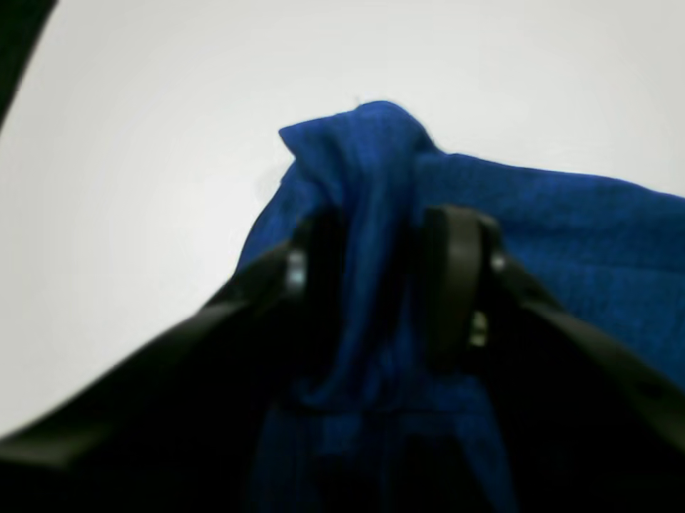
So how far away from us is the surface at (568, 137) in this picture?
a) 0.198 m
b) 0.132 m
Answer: b
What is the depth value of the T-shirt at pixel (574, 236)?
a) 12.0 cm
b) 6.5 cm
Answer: a
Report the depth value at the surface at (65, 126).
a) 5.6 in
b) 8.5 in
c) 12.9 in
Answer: a
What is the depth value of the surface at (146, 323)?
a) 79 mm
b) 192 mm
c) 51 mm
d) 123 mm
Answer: d
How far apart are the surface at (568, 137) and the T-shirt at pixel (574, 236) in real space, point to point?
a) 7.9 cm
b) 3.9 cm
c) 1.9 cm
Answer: b
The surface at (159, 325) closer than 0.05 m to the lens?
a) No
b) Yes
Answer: a
